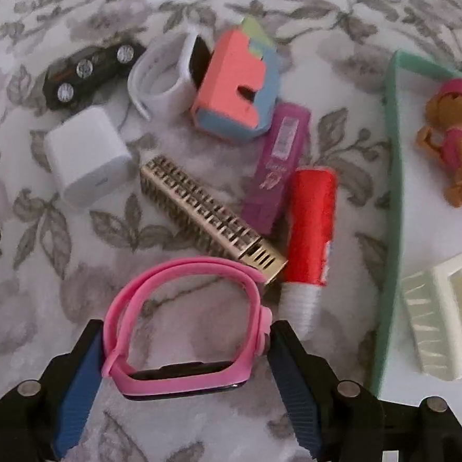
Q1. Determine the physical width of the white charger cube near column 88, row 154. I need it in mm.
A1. About 39mm

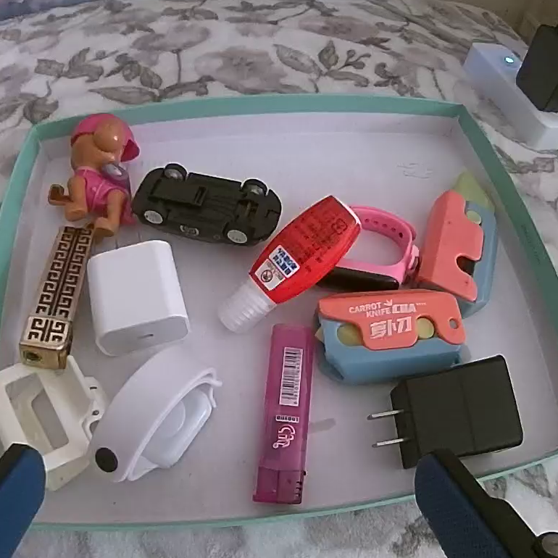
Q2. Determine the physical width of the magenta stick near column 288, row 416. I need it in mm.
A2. About 19mm

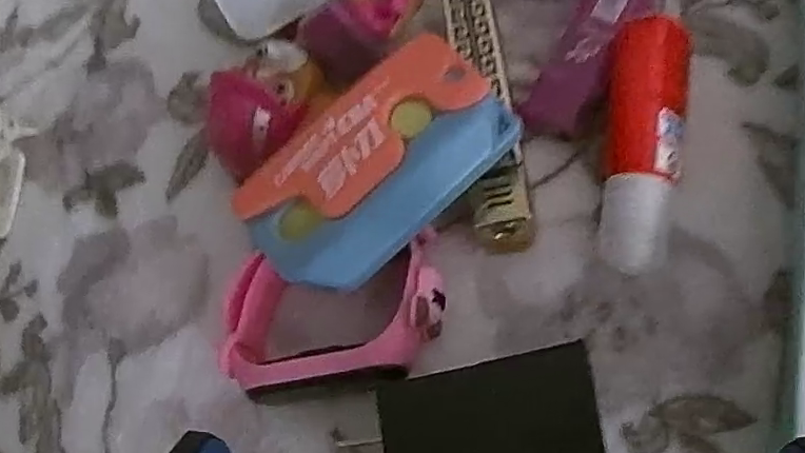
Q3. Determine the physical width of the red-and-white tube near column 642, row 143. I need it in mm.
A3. About 21mm

